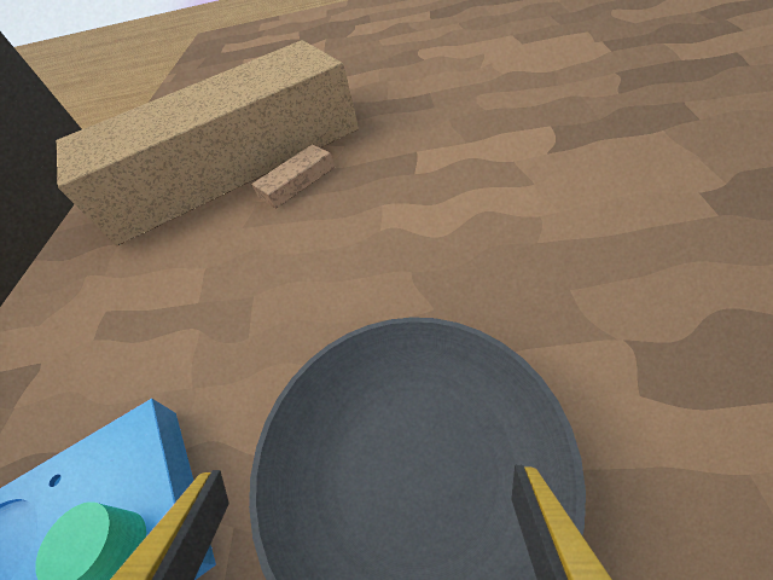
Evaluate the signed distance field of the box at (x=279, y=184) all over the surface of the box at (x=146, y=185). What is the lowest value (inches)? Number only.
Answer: 0.6
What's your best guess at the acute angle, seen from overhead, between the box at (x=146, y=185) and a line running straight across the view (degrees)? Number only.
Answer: 32
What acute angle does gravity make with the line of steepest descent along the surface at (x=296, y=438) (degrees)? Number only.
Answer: 50
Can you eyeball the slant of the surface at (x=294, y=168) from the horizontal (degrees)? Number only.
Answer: 1
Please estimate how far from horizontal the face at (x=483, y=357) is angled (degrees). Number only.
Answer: 48
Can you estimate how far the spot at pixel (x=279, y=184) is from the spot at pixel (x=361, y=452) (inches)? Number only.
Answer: 9.0
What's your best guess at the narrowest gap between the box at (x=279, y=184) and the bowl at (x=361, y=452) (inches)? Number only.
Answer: 6.6
